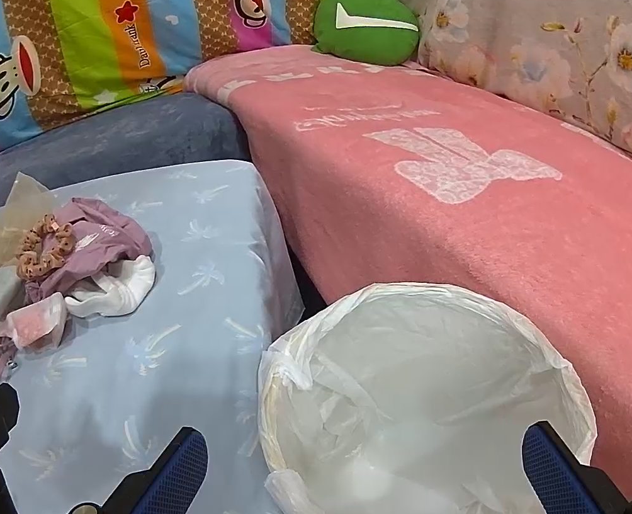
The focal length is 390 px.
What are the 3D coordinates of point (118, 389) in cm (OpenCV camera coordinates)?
(-15.8, 9.5, 26.5)

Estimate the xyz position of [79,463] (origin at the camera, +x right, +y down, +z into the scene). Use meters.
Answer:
(-0.176, 0.135, 0.212)

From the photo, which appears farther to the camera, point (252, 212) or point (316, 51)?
point (316, 51)

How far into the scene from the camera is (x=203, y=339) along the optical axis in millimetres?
307

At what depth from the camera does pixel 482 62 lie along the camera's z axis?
0.968 meters

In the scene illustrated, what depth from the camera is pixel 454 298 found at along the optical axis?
0.329 metres

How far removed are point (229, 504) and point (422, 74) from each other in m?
1.151

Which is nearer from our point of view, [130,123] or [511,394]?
[511,394]

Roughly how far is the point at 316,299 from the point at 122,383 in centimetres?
40.5

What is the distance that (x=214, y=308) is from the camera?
0.336 m

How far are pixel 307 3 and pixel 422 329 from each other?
3.995 ft

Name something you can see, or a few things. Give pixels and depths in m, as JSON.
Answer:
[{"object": "pink blanket", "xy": [553, 228], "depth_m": 0.387}, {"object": "white-lined bin", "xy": [420, 423], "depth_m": 0.410}]

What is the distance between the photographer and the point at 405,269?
1.395 ft

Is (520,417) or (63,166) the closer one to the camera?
(520,417)

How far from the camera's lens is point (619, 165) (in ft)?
1.937

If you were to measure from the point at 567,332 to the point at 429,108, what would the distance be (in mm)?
585

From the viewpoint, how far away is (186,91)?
3.584 ft

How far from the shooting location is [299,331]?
0.291m
